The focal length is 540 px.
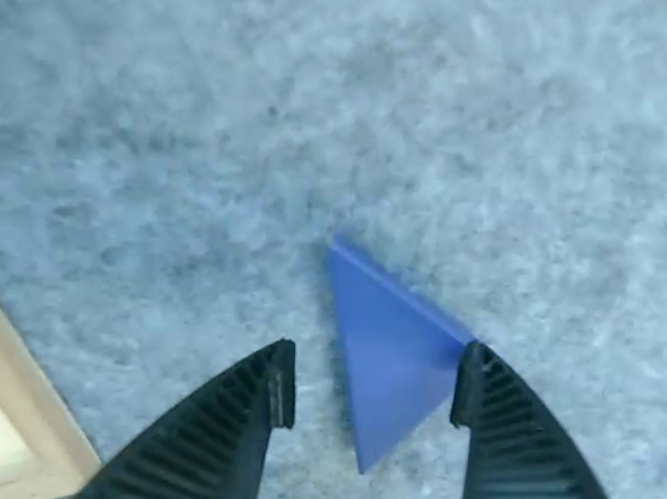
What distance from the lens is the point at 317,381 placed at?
14.1 centimetres

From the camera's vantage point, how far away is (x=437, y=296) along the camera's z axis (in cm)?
13.1

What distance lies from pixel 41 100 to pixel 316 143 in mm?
59

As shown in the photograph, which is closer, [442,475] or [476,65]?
[476,65]

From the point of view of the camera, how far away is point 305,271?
0.129 meters

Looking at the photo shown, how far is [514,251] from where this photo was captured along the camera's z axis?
126mm

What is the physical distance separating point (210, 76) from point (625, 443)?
13.9cm

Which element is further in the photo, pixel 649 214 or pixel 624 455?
pixel 624 455

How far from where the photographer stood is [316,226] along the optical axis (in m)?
0.125

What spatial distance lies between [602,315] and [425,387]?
4.6 cm

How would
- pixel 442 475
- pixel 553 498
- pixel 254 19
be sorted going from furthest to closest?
pixel 442 475, pixel 254 19, pixel 553 498

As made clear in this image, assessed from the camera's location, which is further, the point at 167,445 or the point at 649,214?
the point at 649,214

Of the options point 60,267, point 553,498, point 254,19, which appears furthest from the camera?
point 60,267

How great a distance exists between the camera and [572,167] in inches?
4.67

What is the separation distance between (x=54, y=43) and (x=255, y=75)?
0.042 meters

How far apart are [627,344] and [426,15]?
9.2 cm

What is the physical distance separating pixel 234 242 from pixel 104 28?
0.052 metres

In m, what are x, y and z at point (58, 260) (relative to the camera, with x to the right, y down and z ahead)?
(-0.066, 0.003, 0.130)

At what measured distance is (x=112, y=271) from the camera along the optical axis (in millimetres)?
131

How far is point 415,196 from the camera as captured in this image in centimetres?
12.2

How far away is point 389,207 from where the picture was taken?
123mm

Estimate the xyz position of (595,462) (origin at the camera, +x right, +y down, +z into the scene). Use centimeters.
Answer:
(7.1, 5.8, 14.8)

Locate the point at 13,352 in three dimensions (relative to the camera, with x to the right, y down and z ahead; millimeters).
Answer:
(-79, 26, 134)
